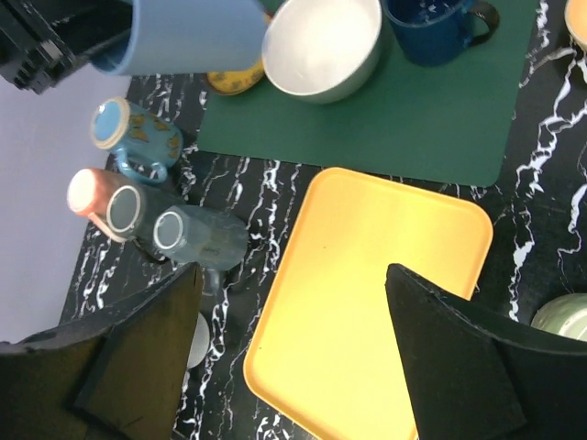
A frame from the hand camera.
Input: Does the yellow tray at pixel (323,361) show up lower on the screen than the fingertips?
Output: Yes.
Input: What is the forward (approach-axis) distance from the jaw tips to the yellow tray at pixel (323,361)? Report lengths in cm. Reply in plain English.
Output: To be level with the yellow tray at pixel (323,361), the gripper must still advance 7.0 cm.
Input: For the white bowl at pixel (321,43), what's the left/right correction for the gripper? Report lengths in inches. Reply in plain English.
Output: I need to move sideways to line up with the white bowl at pixel (321,43), and the move is 1.4 in right.
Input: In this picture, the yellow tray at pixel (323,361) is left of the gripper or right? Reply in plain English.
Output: The side of the gripper that the yellow tray at pixel (323,361) is on is the right.
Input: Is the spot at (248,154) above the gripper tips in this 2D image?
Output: Yes.
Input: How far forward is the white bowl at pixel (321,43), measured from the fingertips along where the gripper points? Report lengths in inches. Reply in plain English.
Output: Looking down the gripper's axis, the fingertips are behind the white bowl at pixel (321,43) by 16.2 in.
